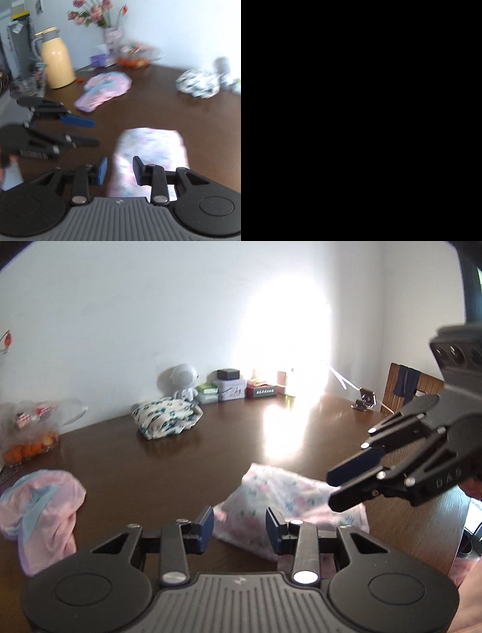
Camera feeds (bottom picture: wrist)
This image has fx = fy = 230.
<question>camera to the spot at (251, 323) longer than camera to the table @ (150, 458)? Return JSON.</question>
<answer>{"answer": true}</answer>
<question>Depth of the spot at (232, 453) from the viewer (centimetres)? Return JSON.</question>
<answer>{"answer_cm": 42.6}</answer>
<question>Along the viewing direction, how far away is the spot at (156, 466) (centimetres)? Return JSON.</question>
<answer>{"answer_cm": 38.9}</answer>
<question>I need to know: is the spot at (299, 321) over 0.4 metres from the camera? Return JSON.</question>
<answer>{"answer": true}</answer>
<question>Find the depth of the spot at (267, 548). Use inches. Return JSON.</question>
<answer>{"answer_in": 8.6}</answer>
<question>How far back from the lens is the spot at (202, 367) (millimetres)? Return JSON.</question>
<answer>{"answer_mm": 718}</answer>
